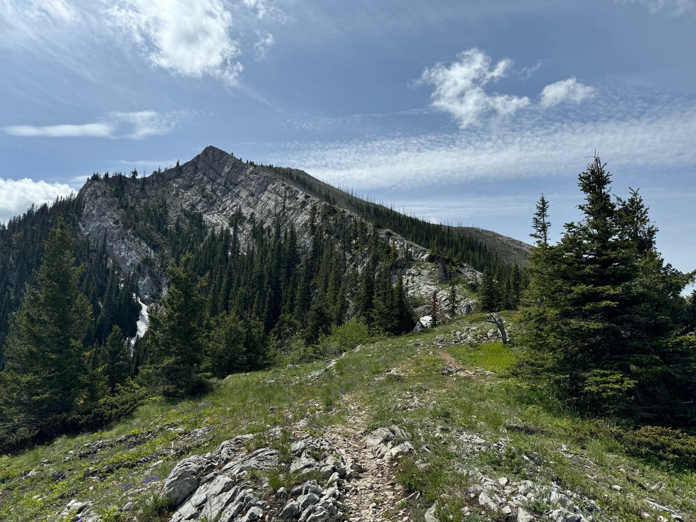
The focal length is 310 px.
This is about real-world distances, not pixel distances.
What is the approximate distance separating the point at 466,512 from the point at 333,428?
21.6 feet

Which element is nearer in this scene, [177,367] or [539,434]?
[539,434]

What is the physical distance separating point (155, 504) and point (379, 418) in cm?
739

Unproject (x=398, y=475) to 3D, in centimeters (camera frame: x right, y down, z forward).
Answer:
(127, 537, 776)

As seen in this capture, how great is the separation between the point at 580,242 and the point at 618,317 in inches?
137

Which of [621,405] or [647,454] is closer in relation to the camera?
[647,454]

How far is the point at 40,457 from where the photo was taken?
649 inches

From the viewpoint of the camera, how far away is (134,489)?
28.0 ft

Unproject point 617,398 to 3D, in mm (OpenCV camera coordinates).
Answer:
(10351, 5299, 11914)

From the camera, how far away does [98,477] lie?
10594 millimetres

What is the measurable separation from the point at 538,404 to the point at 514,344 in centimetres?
312

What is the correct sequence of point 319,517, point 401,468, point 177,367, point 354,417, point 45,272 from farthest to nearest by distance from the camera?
point 45,272, point 177,367, point 354,417, point 401,468, point 319,517

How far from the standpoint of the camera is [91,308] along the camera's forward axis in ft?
92.9

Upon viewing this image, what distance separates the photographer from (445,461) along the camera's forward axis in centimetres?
794

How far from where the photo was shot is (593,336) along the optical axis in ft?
44.2

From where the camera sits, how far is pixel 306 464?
8273 millimetres

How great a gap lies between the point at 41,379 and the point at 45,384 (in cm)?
49

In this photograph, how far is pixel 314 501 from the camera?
6766 millimetres

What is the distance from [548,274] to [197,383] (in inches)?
952

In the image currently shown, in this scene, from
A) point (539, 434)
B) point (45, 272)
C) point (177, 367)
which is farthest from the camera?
point (45, 272)

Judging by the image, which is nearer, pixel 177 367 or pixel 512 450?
pixel 512 450

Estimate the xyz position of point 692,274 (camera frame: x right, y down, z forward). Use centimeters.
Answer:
(1657, 63, 1493)

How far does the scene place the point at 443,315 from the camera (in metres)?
65.5
